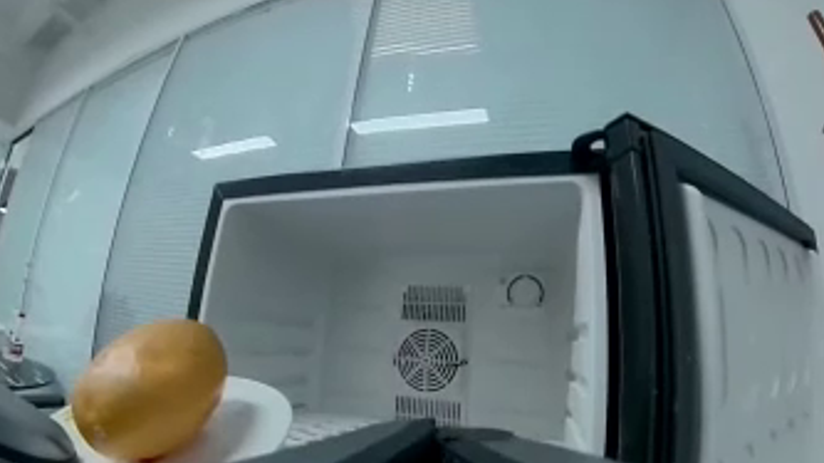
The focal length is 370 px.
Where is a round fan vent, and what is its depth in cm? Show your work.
Pixel: (426, 357)
Edges: (406, 338), (450, 382)
Apparent size = sqrt((450 - 406)^2 + (382 - 338)^2) = 62 px
Physical size ≈ 7.8 cm
Distance from the camera = focal length * physical size / apparent size = 370 * 7.8 / 62 = 46.5 cm
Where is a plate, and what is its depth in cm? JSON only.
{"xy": [251, 419], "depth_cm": 19.2}
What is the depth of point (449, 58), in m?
0.93
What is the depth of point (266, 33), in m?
1.23
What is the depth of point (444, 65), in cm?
93.3
